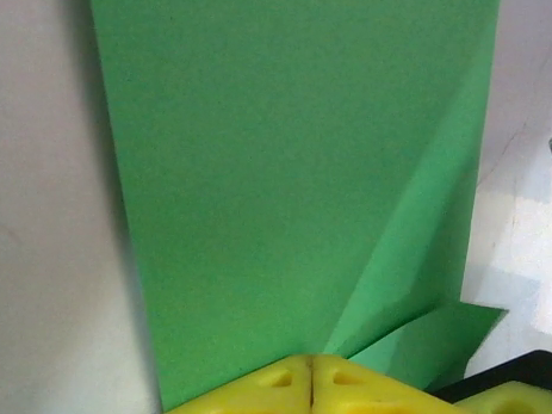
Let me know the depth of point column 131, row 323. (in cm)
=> 6.7
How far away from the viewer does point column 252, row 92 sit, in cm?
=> 6.9
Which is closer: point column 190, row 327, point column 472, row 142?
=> point column 190, row 327
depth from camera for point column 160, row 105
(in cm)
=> 6.0
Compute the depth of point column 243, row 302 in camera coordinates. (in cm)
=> 7.7
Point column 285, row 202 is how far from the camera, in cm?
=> 7.9
